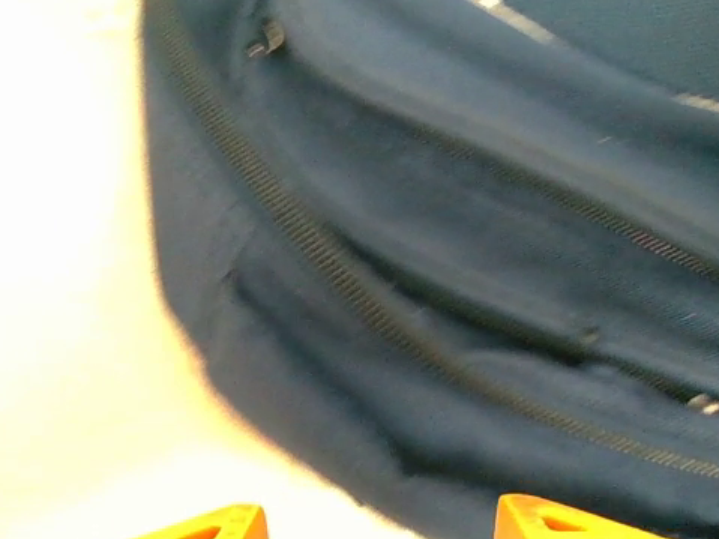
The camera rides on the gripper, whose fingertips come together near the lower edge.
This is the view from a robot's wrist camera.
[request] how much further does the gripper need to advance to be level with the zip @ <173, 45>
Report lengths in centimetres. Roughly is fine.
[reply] 13
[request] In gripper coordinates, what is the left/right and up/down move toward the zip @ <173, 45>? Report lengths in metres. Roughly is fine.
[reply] 0.06 to the left, 0.07 up
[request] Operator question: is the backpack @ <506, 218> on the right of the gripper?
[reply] Yes
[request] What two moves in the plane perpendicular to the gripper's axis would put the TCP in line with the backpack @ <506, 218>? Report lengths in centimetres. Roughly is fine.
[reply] 4 to the right, 2 up
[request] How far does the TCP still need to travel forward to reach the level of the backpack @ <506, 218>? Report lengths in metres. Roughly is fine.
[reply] 0.10
